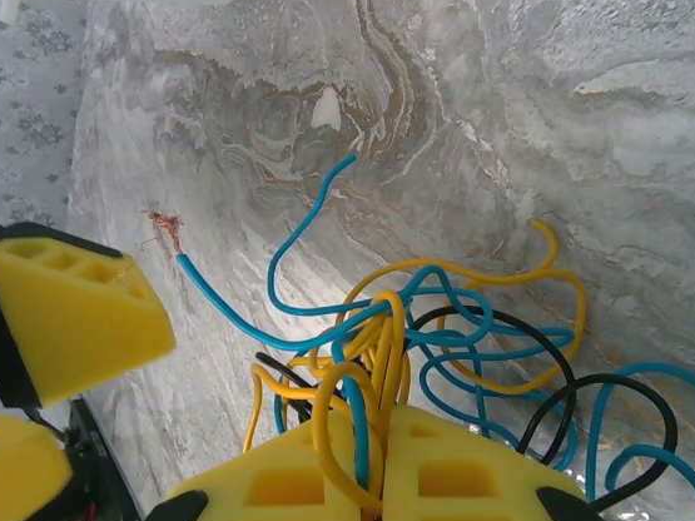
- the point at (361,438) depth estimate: 7 centimeters
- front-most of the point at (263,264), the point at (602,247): The point at (602,247)
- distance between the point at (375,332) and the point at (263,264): 15 centimeters
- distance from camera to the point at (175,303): 33 centimeters
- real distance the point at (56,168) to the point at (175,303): 44 centimeters
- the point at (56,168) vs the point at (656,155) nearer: The point at (656,155)
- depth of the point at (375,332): 10 centimeters
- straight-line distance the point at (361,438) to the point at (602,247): 8 centimeters
